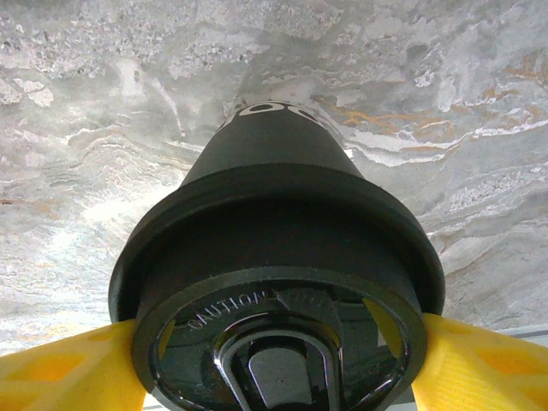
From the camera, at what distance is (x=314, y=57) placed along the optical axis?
156mm

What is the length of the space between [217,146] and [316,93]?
0.246 ft

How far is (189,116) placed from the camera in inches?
6.69

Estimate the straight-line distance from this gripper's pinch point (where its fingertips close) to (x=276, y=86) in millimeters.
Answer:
117

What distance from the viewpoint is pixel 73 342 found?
76mm

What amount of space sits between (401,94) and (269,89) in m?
0.066

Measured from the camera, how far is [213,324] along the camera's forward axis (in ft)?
0.250

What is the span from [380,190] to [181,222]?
0.045 m

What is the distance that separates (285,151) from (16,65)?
0.481ft

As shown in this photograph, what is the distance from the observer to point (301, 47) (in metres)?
0.154

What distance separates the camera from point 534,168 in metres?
0.191

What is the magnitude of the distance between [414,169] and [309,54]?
8.8 centimetres

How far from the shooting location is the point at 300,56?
0.156 meters

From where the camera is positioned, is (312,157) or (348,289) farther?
(312,157)

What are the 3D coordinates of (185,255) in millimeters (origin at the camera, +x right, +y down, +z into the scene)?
(-19, 11, 71)

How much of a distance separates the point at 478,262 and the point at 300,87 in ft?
0.574

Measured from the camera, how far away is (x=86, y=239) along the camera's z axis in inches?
8.29

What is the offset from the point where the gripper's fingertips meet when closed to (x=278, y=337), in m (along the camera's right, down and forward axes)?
(0.000, -0.005, -0.017)

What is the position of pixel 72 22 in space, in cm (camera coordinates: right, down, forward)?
(-8.9, -8.1, 14.6)

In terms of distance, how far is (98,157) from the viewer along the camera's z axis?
0.592 feet

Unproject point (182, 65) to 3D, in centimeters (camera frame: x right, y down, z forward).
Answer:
(-4.3, -6.6, 15.6)

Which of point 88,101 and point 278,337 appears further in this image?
point 88,101

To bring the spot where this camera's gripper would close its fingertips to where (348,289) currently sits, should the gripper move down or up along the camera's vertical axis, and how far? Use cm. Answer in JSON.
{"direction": "up", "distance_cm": 1.9}

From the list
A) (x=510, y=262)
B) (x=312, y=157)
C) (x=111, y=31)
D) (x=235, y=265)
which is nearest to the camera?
(x=235, y=265)

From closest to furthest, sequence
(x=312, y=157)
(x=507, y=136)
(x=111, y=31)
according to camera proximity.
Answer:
(x=312, y=157), (x=111, y=31), (x=507, y=136)

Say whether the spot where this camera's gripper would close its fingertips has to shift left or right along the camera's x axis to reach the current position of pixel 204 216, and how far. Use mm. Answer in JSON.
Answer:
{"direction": "left", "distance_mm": 17}

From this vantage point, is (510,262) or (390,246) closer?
(390,246)
